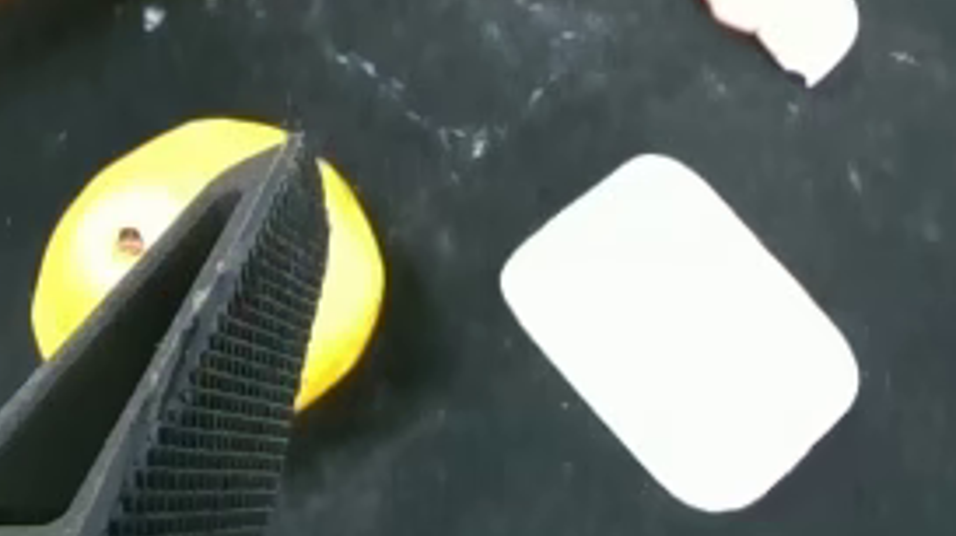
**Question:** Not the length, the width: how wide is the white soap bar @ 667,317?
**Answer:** Approx. 8.7 centimeters.

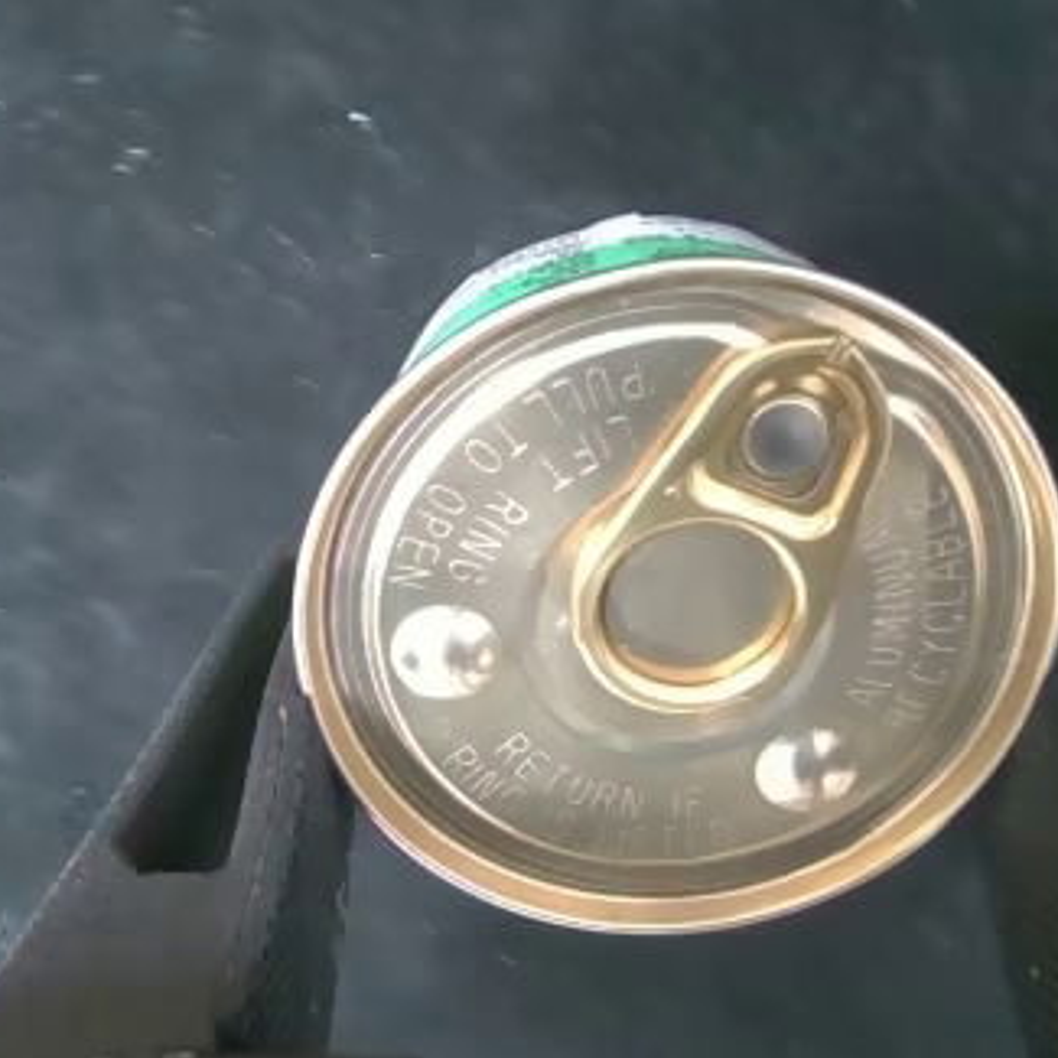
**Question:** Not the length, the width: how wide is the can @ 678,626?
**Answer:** Approx. 6.8 centimeters.

